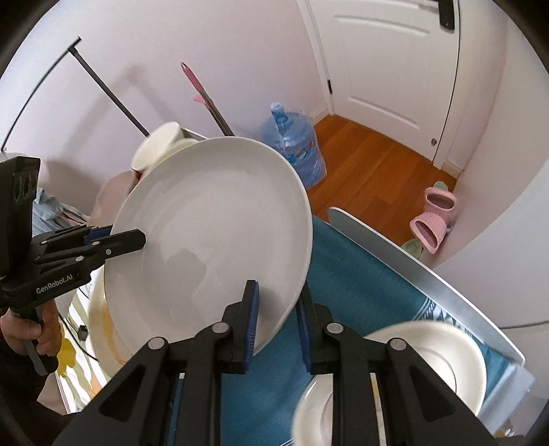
(1) From the spot at pixel (409, 295), how far is the spot at pixel (128, 259)? I need it in inches.
Solution: 9.6
(2) Is the spot at pixel (409, 295) nearer the camera than the spot at pixel (128, 115), or is it the reverse?
Solution: spot at pixel (409, 295)
(3) Which one is more distant from the lens: the spot at pixel (324, 153) or the spot at pixel (166, 131)?
Solution: spot at pixel (324, 153)
(4) Let me know the depth of the spot at pixel (128, 259). I need it in inches.
Solution: 6.2
(5) What depth would a depth sensor at the camera report for the spot at pixel (363, 156)? I need it in inches.
Solution: 42.7
